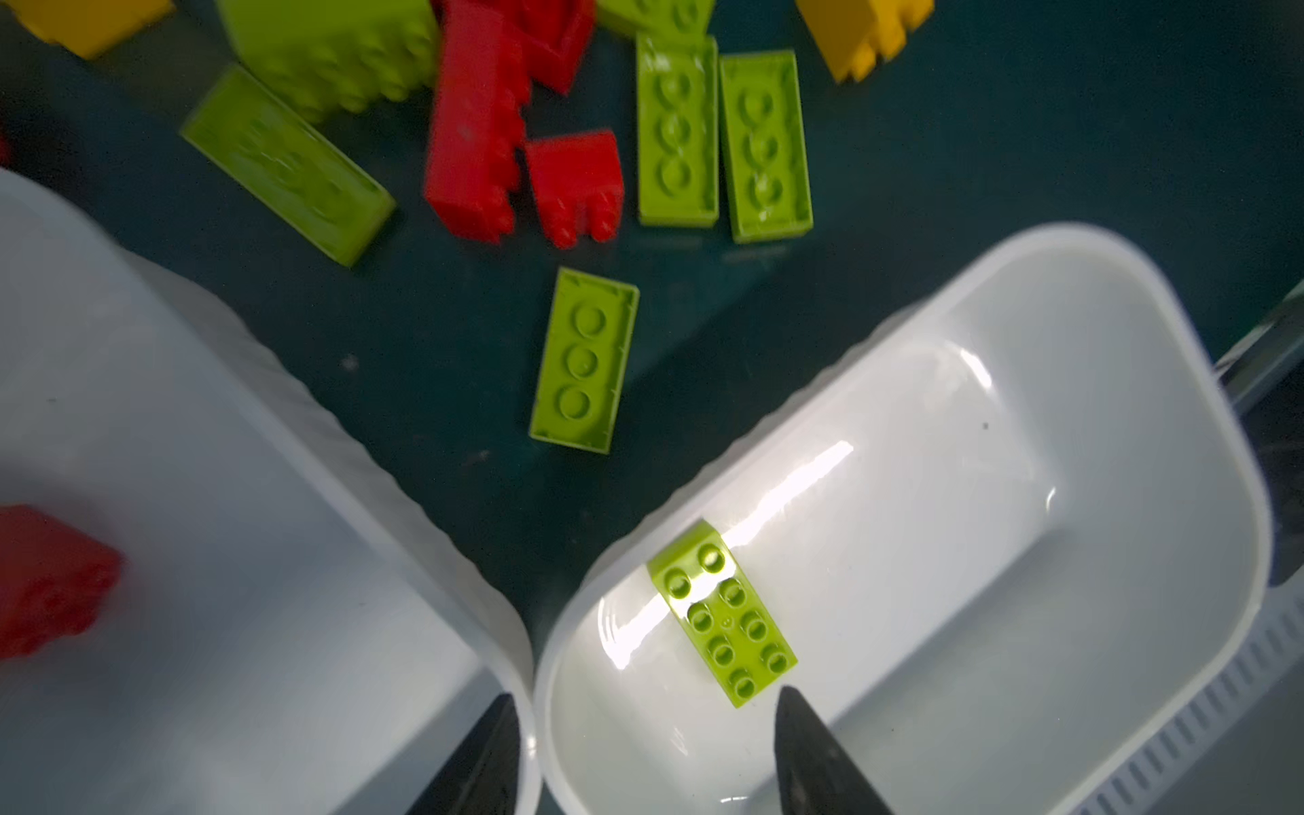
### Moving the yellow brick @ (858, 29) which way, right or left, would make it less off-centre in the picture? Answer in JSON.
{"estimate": "left"}

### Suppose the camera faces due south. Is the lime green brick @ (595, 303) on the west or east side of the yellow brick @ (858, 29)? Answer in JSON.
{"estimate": "east"}

